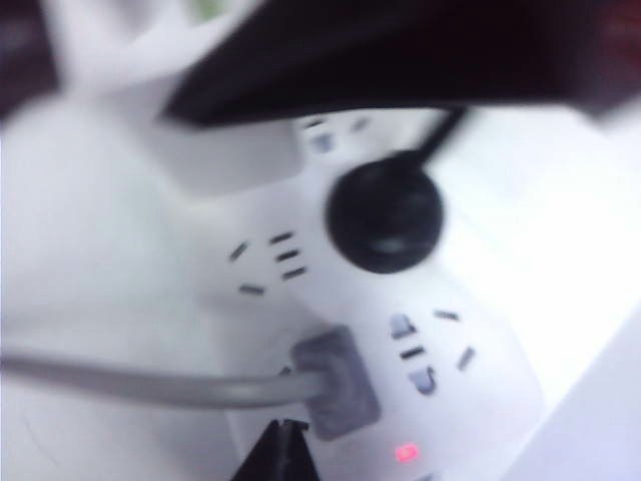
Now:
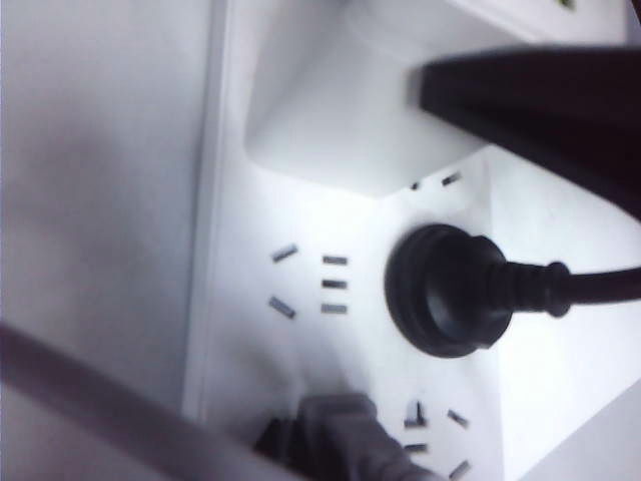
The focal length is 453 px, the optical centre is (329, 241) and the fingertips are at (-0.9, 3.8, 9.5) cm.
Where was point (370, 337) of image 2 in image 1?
[333, 282]
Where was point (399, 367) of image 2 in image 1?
[369, 294]
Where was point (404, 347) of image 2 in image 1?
[367, 277]
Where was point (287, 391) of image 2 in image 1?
[278, 344]
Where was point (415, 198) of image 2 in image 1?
[331, 158]
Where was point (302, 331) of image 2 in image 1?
[274, 299]
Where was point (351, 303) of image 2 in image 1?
[306, 263]
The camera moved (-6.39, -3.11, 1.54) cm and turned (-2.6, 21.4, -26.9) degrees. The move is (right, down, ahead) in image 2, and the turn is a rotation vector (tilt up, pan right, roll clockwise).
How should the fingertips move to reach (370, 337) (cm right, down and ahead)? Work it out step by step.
Same point in image 1: (333, 282)
Lens distortion: small
With the camera's turn undone = (333, 282) rotated by (2.6, -21.4, 26.9) degrees = (147, 220)
Shift in x = 147 - 370 = -223 px
Pixels from centre = 147 - 329 = -182 px
Depth = (focal length * move right - pixels from centre * move ahead) / shift = (453 * (-6.39) - (-182) * 1.54) / (-223) = (-2894.67 - (-280.28)) / (-223) = -2614.39 / (-223) = 11.7 cm
Right of the camera = (x - centre x) * depth / focal length = (370 - 329) * 11.7 / 453 = 1.1 cm
Down from the camera = (y - centre y) * depth / focal length = (337 - 241) * 11.7 / 453 = 2.5 cm
Offset = (right, down, depth) - fingertips = (1.1, 2.5, 11.7) - (-0.9, 3.8, 9.5) = (2.0, -1.3, 2.2) cm
Is that point where the fingertips would close? no
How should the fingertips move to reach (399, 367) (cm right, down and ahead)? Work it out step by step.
Same point in image 1: (369, 294)
Lens distortion: small
With the camera's turn undone = (369, 294) rotated by (2.6, -21.4, 26.9) degrees = (177, 248)
Shift in x = 177 - 399 = -222 px
Pixels from centre = 177 - 329 = -152 px
Depth = (focal length * move right - pixels from centre * move ahead) / shift = (453 * (-6.39) - (-152) * 1.54) / (-222) = (-2894.67 - (-234.08)) / (-222) = -2660.59 / (-222) = 12.0 cm
Right of the camera = (x - centre x) * depth / focal length = (399 - 329) * 12.0 / 453 = 1.9 cm
Down from the camera = (y - centre y) * depth / focal length = (367 - 241) * 12.0 / 453 = 3.3 cm
Offset = (right, down, depth) - fingertips = (1.9, 3.3, 12.0) - (-0.9, 3.8, 9.5) = (2.8, -0.5, 2.5) cm
Is that point where the fingertips would close? no
